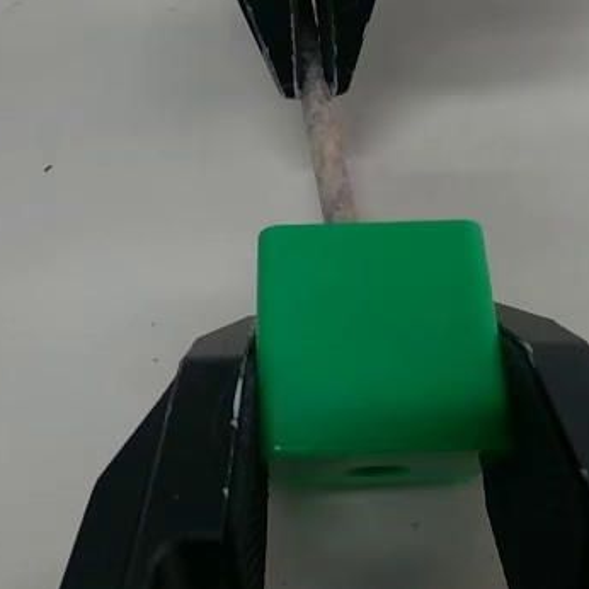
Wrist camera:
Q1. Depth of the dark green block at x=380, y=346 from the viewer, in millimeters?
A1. About 75 millimeters from the camera.

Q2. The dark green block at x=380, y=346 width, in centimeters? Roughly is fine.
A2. Something like 3 centimeters.

